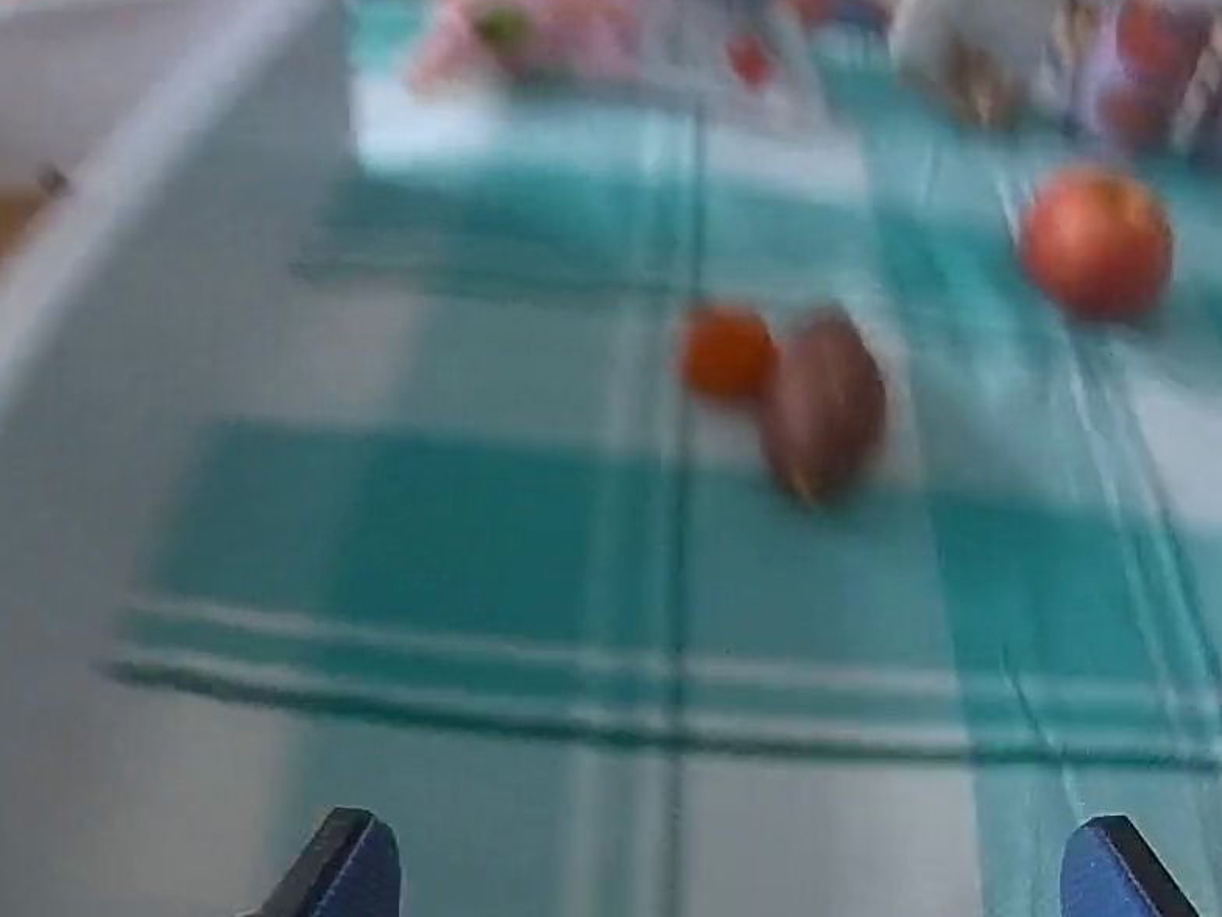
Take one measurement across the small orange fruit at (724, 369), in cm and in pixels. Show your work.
Actual size ≈ 3.2 cm
Opposite edges: (718, 404), (737, 308)
Size in pixels = √((737 − 718)² + (404 − 308)²) = 98 px
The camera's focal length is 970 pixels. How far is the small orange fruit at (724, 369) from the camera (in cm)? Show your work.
Depth = focal length × actual size / size in pixels = 970 × 3.2 / 98 = 31.7 cm
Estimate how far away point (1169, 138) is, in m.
0.498
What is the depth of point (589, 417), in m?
0.304
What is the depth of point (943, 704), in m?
0.258
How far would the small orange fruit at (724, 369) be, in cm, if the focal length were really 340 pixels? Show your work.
Depth = focal length × actual size / size in pixels = 340 × 3.2 / 98 = 11.1 cm
